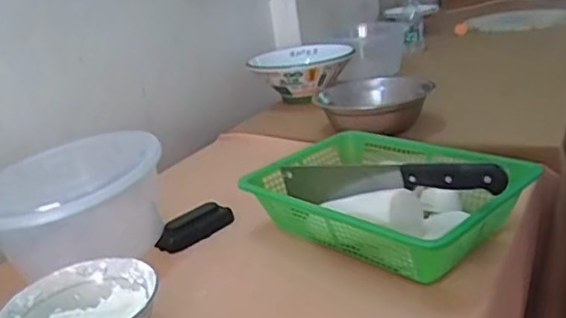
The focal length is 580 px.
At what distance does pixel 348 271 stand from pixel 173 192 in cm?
49.1

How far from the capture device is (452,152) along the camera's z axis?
0.75 metres

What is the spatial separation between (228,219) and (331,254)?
0.19 meters

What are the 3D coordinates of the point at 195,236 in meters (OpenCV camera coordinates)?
(-0.117, 0.103, 0.771)

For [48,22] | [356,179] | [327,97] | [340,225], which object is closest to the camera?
[340,225]

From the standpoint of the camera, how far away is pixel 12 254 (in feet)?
2.35

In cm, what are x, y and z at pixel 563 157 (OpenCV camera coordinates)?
(40.4, -0.2, 83.6)

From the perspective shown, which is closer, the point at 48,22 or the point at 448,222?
the point at 448,222

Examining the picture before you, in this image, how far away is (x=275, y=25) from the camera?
1.48m

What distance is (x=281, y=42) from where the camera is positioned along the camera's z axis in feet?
5.02

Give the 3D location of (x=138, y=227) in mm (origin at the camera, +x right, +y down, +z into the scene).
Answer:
(-184, 87, 738)

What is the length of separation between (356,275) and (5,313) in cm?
35.6

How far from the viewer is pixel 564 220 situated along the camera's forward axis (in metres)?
0.90

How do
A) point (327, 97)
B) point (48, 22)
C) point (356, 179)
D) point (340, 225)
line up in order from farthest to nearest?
point (327, 97)
point (48, 22)
point (356, 179)
point (340, 225)

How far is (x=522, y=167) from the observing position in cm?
67.4

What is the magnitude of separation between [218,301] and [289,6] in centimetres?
96.3

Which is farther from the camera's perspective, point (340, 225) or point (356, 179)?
point (356, 179)

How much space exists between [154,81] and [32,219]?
539 mm

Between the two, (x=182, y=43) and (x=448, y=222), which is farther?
(x=182, y=43)

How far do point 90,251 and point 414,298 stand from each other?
407 millimetres

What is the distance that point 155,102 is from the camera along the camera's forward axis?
1.16m

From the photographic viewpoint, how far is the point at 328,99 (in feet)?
3.48

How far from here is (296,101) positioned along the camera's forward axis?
1287 millimetres
